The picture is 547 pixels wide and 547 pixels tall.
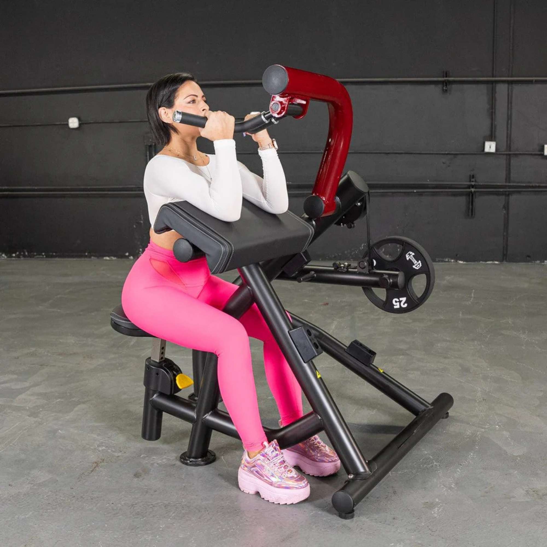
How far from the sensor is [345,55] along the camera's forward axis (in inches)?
227

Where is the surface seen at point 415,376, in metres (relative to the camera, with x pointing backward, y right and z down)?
(-2.91, 0.64, 0.46)

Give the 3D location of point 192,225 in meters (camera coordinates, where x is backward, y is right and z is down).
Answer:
(-1.74, -0.22, -0.13)

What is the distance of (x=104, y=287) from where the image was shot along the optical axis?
16.6 feet

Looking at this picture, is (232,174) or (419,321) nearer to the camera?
(232,174)

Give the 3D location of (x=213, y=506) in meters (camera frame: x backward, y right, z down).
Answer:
(-1.86, -0.17, 0.67)

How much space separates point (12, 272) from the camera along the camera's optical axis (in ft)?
18.9

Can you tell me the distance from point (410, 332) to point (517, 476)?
1627 millimetres

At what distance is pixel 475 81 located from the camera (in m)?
5.62

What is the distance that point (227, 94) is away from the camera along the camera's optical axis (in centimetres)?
598

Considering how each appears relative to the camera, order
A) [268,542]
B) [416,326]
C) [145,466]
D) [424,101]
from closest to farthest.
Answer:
[268,542] → [145,466] → [416,326] → [424,101]

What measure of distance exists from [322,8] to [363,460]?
4823mm

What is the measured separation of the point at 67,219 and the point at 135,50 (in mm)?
1755

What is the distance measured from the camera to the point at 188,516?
5.96ft

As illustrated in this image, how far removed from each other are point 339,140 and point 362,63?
3939mm

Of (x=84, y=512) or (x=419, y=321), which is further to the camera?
(x=419, y=321)

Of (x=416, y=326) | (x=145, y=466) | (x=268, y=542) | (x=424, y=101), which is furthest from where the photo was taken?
(x=424, y=101)

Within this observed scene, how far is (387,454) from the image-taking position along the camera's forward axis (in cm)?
195

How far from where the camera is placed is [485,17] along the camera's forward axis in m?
5.55

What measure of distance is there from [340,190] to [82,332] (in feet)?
6.99

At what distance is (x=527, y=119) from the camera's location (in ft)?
18.5

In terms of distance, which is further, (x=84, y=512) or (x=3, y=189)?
(x=3, y=189)

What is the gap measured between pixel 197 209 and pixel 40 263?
485cm
